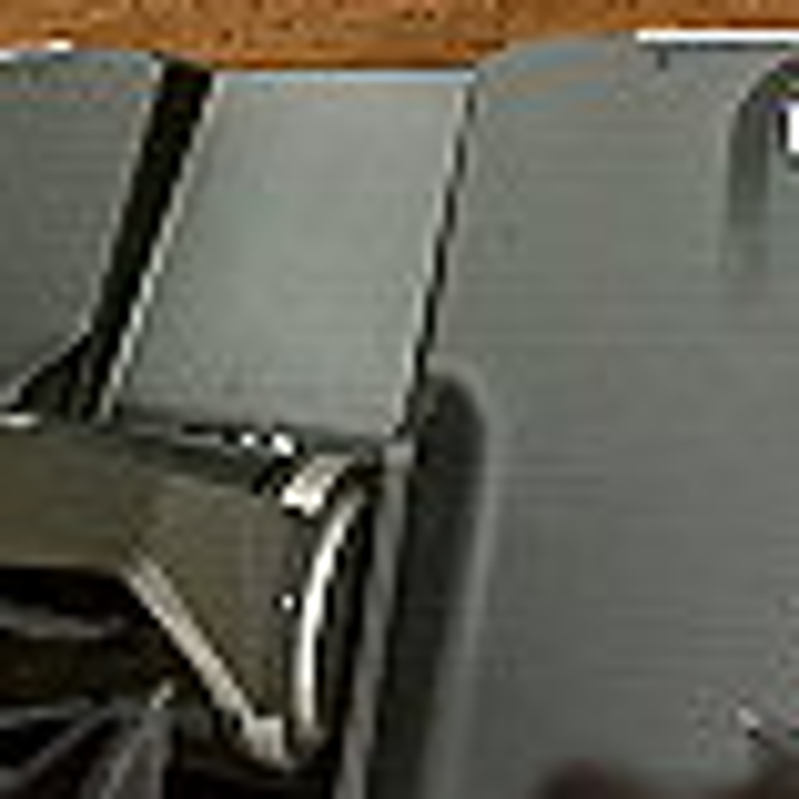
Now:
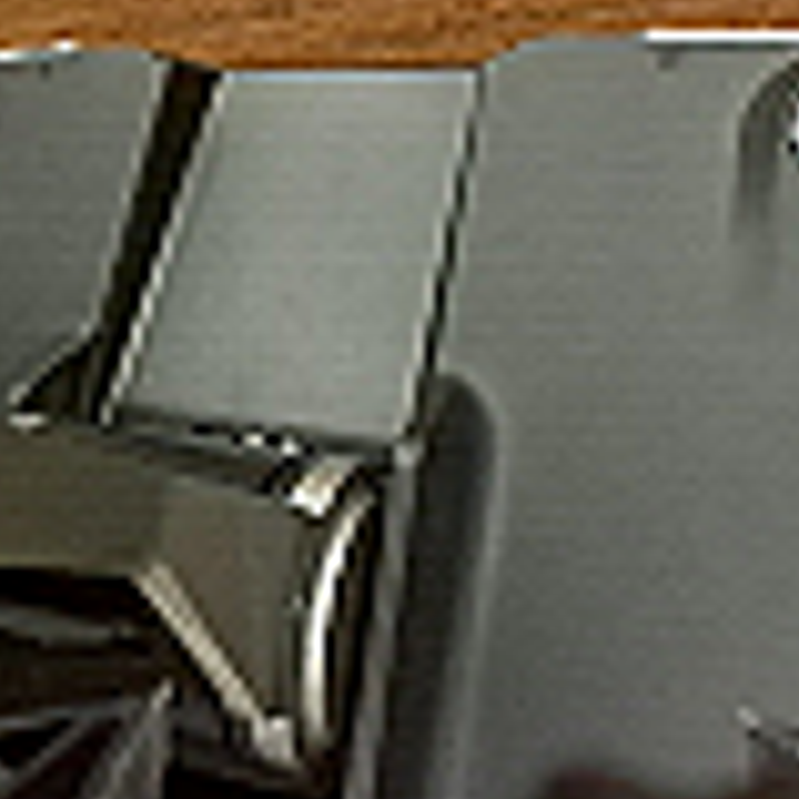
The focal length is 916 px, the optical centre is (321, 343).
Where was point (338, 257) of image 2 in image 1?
[331, 258]
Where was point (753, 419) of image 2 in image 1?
[744, 421]
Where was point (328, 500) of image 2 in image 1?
[319, 500]
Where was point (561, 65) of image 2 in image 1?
[553, 65]
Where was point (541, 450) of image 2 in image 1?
[532, 451]
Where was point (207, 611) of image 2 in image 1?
[197, 610]
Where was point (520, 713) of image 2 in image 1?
[512, 714]
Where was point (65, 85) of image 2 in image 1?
[57, 86]
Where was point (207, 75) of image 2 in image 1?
[199, 76]
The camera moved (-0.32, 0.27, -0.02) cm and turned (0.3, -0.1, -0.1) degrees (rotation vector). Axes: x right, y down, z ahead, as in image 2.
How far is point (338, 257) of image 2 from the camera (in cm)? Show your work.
Same point in image 1: (331, 258)
Lens distortion: small
Without the rotation = (331, 258) rotated by (-0.3, 0.1, 0.1) degrees = (333, 263)
Parallax in y = 263 − 257 = 6 px, too small to triangulate
Depth ≈ 50.0 cm
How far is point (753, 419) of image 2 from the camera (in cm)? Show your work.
Same point in image 1: (744, 421)
Lens distortion: small
Without the rotation = (744, 421) rotated by (-0.3, 0.1, 0.1) degrees = (746, 427)
Parallax in y = 427 − 419 = 8 px, too small to triangulate
Depth ≈ 39.0 cm
